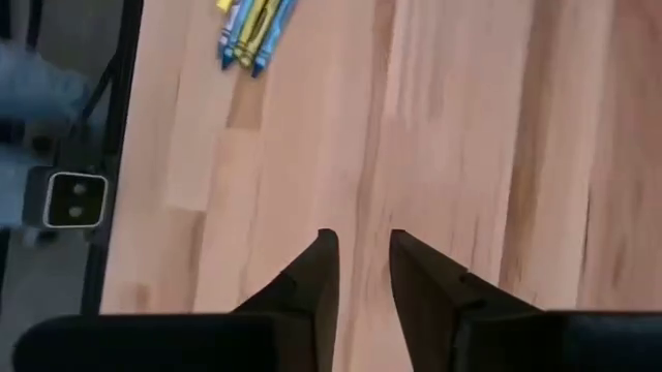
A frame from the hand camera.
Let me know the depth of pixel 603,116. Use cm.
20.3
What is the depth value of pixel 230,137 (cm)?
26.9
Between pixel 445,277 and pixel 548,206, what's closest to the camera?
pixel 445,277
How far away does pixel 573,182 sit from the point where this was shot (cm)?
20.6
